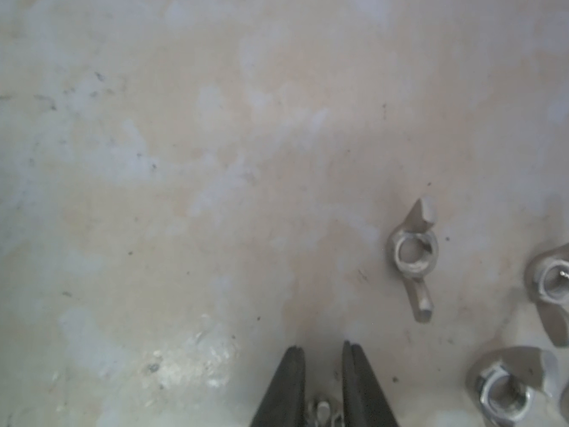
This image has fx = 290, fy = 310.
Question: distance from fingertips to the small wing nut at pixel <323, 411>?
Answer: Around 0.7 in, I'd say.

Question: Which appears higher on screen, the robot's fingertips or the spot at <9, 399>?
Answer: The robot's fingertips are higher in the image.

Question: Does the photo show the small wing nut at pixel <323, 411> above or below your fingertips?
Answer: In the photo, the small wing nut at pixel <323, 411> is below the fingertips.

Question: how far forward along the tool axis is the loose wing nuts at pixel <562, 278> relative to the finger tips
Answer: I'd say 0.4 in.

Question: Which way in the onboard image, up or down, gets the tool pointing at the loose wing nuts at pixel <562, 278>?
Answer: In the picture, up.

